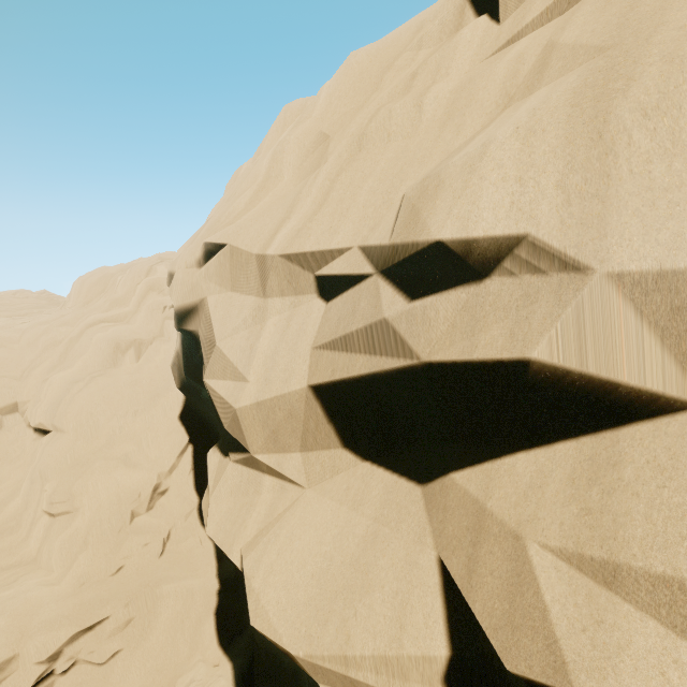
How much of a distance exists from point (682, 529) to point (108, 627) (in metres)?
14.4

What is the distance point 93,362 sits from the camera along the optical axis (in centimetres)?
1334

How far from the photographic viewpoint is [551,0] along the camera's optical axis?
3357 mm

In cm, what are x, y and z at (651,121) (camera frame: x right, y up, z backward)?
(149, 108, -167)

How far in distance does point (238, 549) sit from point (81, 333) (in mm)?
14514

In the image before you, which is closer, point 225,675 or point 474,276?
point 474,276

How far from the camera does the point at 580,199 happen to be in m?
1.75

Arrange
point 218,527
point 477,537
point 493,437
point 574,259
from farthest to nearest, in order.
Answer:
point 218,527
point 493,437
point 477,537
point 574,259

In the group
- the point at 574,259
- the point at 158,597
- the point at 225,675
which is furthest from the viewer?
the point at 158,597

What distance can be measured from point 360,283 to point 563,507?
7.20 ft

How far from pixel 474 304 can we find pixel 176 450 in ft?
43.7

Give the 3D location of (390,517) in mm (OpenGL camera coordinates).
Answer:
(374, -1396, -2750)

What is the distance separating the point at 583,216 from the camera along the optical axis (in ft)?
5.62

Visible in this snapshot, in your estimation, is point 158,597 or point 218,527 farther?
point 158,597

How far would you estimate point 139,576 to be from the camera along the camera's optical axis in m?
11.0

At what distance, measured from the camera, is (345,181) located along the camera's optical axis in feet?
13.2

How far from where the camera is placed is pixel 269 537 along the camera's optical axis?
11.8ft

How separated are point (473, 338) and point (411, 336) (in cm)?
48

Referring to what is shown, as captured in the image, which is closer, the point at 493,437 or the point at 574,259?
the point at 574,259

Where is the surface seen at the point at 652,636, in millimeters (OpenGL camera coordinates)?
(1211, -1148, -1348)

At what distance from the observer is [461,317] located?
218cm

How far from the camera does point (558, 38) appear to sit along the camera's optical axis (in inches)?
112

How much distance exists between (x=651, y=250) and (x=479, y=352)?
870 mm
